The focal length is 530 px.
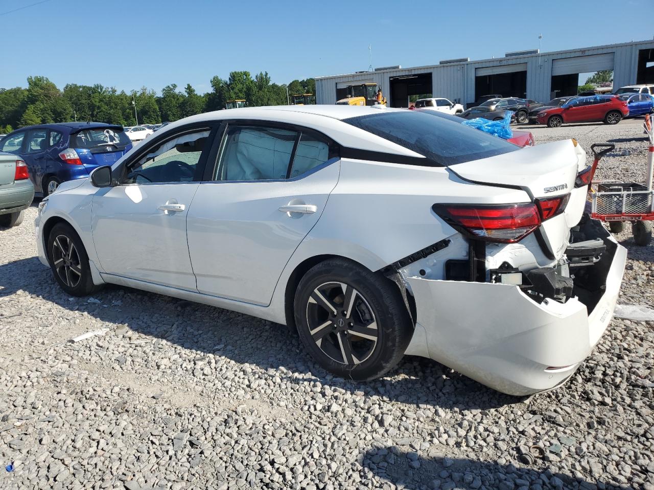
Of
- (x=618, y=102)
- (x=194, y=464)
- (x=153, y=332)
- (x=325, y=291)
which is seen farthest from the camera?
(x=618, y=102)

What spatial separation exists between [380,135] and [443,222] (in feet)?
2.54

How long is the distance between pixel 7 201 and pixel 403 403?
7992mm

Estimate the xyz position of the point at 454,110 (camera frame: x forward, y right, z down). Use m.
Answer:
(34.62, 8.38, -8.85)

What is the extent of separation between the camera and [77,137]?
1073 centimetres

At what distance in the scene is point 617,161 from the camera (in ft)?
39.3

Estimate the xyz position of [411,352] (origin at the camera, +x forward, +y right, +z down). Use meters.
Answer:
(3.02, 0.48, 0.62)

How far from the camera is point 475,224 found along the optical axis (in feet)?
8.63

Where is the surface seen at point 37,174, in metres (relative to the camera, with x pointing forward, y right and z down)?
(10.86, -5.97, -1.45)

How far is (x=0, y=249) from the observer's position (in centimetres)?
754

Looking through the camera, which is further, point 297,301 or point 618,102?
point 618,102

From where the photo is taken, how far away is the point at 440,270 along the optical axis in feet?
9.11

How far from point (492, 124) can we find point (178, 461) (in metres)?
8.84

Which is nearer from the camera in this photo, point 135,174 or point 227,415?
point 227,415

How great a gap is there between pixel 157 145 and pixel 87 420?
7.16ft

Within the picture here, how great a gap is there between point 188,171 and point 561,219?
2.64 meters

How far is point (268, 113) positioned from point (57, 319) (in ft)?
8.86

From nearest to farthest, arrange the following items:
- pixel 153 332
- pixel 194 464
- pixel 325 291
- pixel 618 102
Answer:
pixel 194 464
pixel 325 291
pixel 153 332
pixel 618 102

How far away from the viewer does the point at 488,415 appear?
114 inches

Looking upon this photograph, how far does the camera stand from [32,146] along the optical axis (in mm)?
11023

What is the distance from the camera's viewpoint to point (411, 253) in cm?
281

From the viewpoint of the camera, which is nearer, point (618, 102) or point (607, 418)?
point (607, 418)

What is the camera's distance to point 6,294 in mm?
5422
